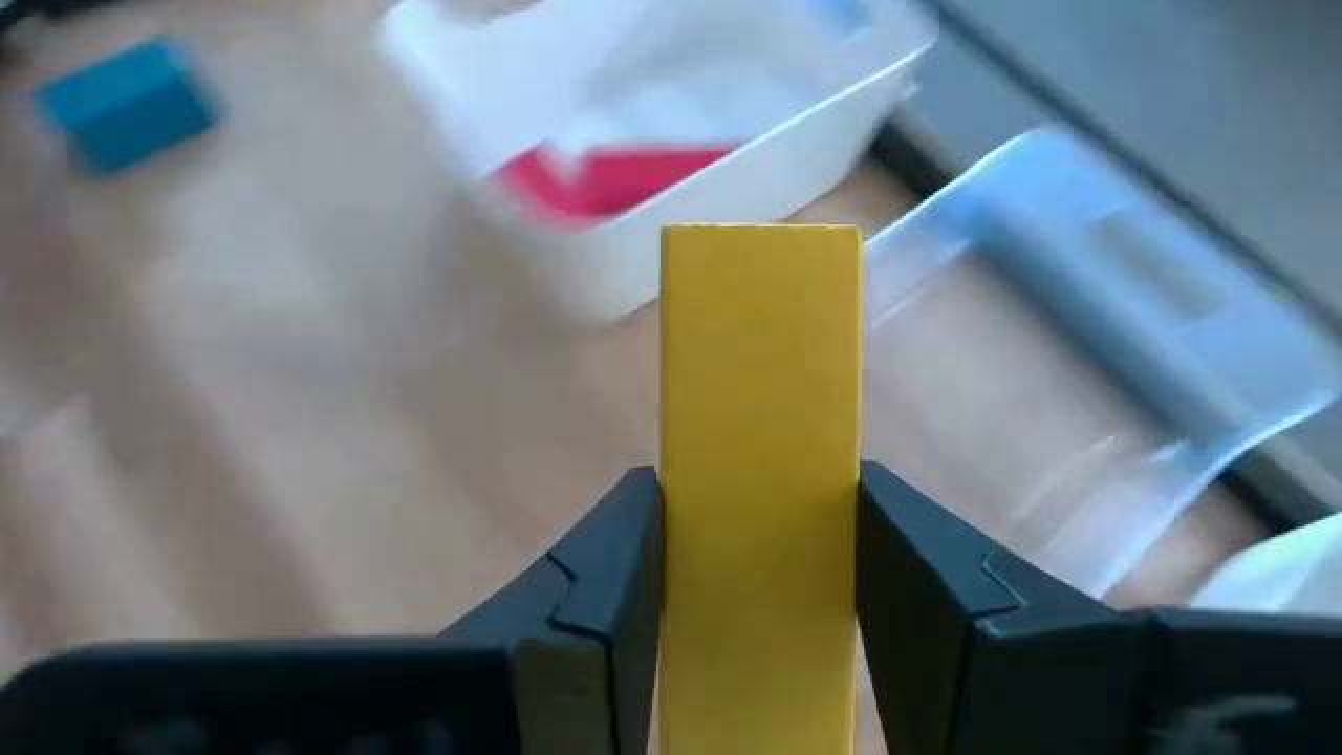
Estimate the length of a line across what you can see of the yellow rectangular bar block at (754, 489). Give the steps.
True size ~ 2.7 cm
Endpoints: (663, 489), (854, 490)
Apparent size = sqrt((854 - 663)**2 + (490 - 489)**2) = 191 px
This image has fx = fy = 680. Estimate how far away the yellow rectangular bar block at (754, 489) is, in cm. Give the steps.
Depth = focal length * true size / apparent size = 680 * 2.7 / 191 = 9.6 cm
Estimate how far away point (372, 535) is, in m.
0.26
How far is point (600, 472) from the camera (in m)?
0.28
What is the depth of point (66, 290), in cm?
29.2
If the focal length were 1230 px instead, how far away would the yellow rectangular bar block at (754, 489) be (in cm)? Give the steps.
Depth = focal length * true size / apparent size = 1230 * 2.7 / 191 = 17.4 cm
